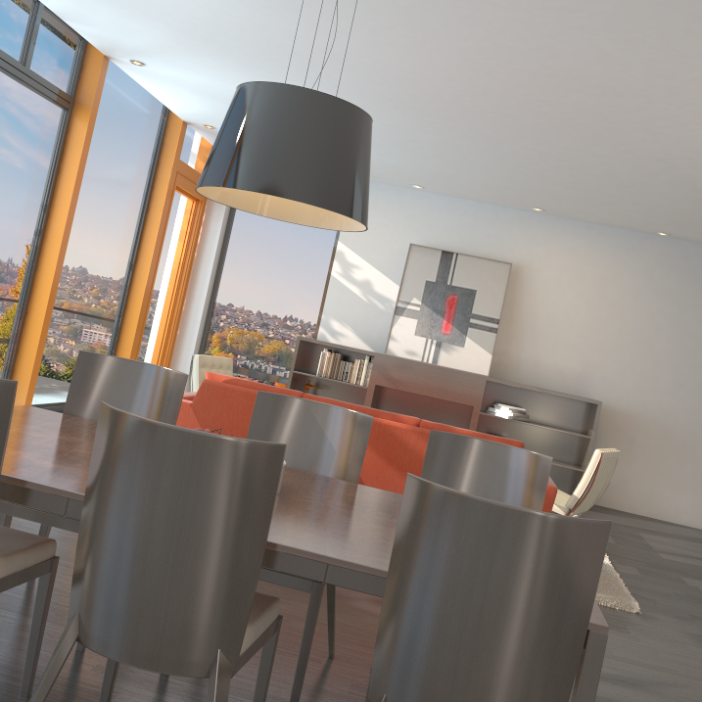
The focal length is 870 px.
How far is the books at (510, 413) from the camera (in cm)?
956.3
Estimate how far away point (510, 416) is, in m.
9.543
